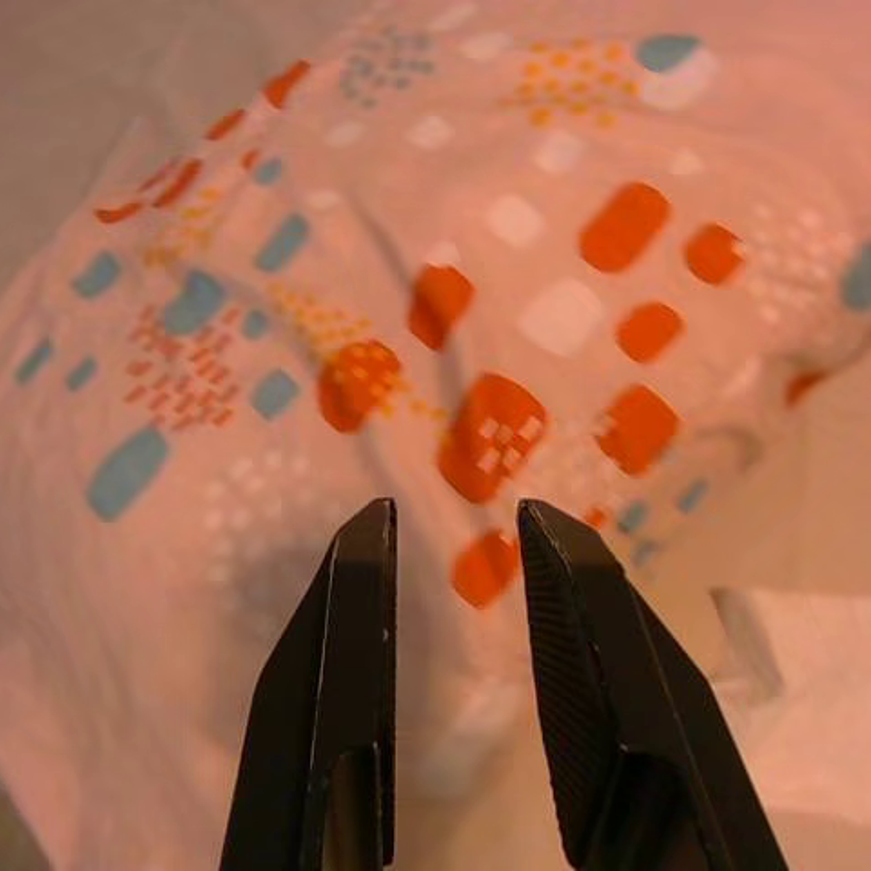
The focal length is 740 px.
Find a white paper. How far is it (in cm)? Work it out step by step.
Position in the image: (824, 697)
Edges: (818, 593), (822, 817)
Size in pixels = sqrt((822 - 818)**2 + (817 - 593)**2) = 224 px
Actual size ~ 9.2 cm
Distance = focal length * actual size / size in pixels = 740 * 9.2 / 224 = 30.4 cm
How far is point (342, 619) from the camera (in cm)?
8.2
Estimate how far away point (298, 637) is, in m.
0.083
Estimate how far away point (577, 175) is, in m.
0.273
